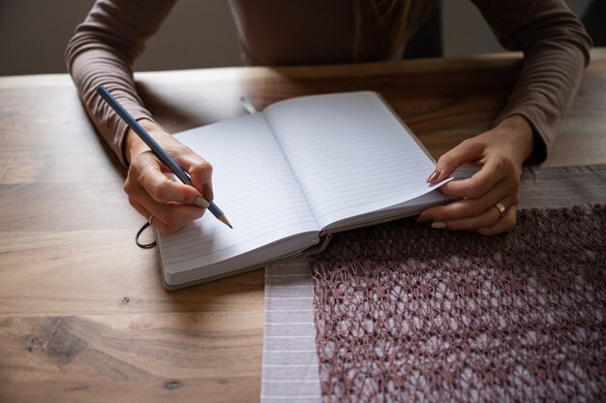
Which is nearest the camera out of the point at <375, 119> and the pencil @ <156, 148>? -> pencil @ <156, 148>
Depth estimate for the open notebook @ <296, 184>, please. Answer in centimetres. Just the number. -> 72.9
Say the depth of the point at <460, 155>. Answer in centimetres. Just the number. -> 71.5
